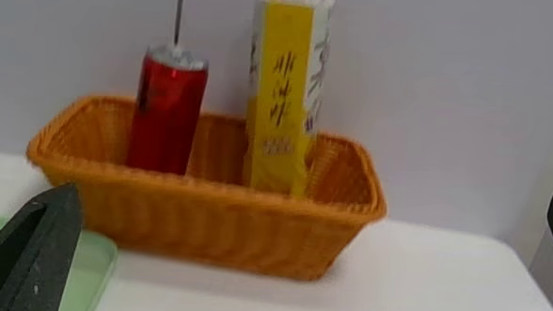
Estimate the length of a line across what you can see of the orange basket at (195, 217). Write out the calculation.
True span ≈ 27.7 cm
Edges: (28, 153), (376, 219)
Apparent span = √((376 − 28)² + (219 − 153)²) = 354 px
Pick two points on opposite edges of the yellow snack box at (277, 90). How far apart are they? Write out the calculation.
True span ≈ 6.3 cm
Edges: (249, 88), (321, 95)
Apparent span = √((321 − 249)² + (95 − 88)²) = 72 px
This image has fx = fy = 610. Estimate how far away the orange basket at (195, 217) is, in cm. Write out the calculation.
Depth = focal length × true span / apparent span = 610 × 27.7 / 354 = 47.7 cm
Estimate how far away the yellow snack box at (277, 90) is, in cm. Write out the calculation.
Depth = focal length × true span / apparent span = 610 × 6.3 / 72 = 53.4 cm
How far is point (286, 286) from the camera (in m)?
0.558
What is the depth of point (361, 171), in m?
0.574
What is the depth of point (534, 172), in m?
0.674
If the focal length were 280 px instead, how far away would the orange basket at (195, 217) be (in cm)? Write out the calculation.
Depth = focal length × true span / apparent span = 280 × 27.7 / 354 = 21.9 cm
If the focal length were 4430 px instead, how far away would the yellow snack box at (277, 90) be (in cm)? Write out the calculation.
Depth = focal length × true span / apparent span = 4430 × 6.3 / 72 = 387.6 cm
